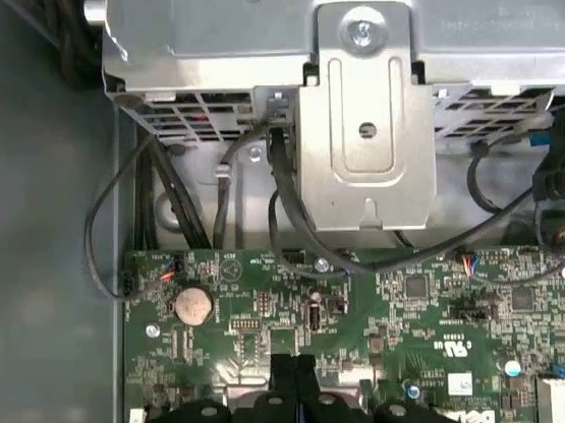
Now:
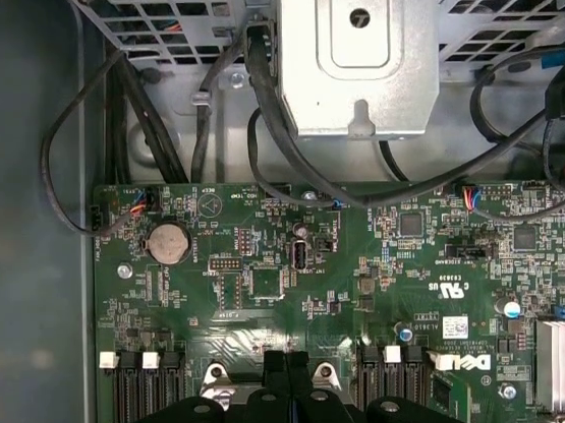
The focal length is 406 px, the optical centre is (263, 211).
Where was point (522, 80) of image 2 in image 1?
[514, 152]
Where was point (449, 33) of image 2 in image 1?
[445, 121]
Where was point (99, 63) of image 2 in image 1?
[132, 144]
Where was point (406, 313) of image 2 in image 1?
[413, 371]
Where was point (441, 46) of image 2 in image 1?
[439, 129]
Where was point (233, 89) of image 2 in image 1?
[251, 162]
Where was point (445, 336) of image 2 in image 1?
[450, 392]
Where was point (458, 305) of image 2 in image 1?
[462, 363]
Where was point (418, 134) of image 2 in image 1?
[420, 228]
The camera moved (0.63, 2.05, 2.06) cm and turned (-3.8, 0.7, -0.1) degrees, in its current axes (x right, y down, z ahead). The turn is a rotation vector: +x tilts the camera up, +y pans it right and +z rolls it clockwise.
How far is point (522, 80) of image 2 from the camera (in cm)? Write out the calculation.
In image 1: (514, 152)
Lens distortion: small
Corrected for the turn = (514, 152) rotated by (3.8, -0.7, 0.1) degrees = (510, 125)
Parallax in y = 125 - 80 = 45 px
Pixels from centre = 125 - 211 = -86 px
Depth = (focal length * move down - pixels from centre * move ahead) / parallax = (406 * 2.05 - (-86) * 2.06) / 45 = (832.3 - (-177.16)) / 45 = 1009.46 / 45 = 22.4 cm
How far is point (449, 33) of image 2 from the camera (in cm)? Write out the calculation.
In image 1: (445, 121)
Lens distortion: small
Corrected for the turn = (445, 121) rotated by (3.8, -0.7, 0.1) degrees = (442, 93)
Parallax in y = 93 - 33 = 60 px
Pixels from centre = 93 - 211 = -118 px
Depth = (focal length * move down - pixels from centre * move ahead) / parallax = (406 * 2.05 - (-118) * 2.06) / 60 = (832.3 - (-243.08)) / 60 = 1075.38 / 60 = 17.9 cm
